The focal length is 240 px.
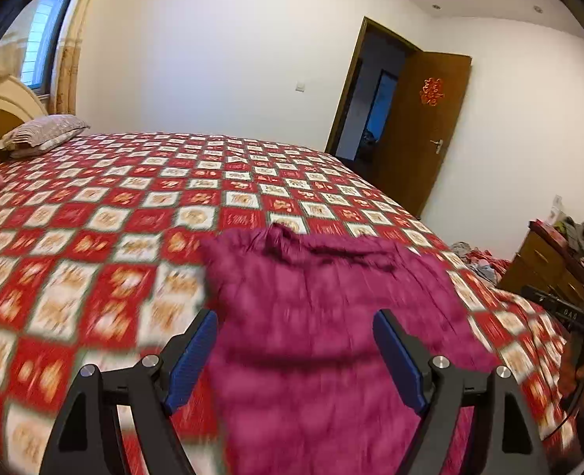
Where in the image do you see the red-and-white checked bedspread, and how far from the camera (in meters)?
(96, 220), 0.365 meters

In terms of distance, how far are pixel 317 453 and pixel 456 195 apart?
237.6 centimetres

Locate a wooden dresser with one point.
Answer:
(547,259)

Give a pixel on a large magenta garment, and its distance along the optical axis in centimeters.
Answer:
(323,298), 28.7 centimeters

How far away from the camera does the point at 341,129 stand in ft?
12.726

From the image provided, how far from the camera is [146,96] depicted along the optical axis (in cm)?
151.6

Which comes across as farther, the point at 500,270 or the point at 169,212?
the point at 500,270

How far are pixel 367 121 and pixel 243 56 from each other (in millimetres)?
3005

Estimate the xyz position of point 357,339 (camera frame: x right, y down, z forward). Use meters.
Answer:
(0.075, 0.115, 0.251)

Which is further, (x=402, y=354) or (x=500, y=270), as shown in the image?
(x=500, y=270)

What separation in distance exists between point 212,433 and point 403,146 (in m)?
2.864

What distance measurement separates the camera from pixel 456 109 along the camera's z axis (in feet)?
5.443

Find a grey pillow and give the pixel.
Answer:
(44, 133)

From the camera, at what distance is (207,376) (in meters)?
0.195

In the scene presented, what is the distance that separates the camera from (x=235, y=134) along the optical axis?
2027 mm

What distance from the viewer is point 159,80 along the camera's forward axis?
1487 mm

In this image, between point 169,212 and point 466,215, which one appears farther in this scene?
point 466,215

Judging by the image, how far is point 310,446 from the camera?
0.152 meters

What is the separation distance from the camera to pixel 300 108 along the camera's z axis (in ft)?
6.851

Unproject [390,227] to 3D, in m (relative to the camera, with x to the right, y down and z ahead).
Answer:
(0.281, -0.031, 0.652)

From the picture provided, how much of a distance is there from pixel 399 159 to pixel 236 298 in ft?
8.987
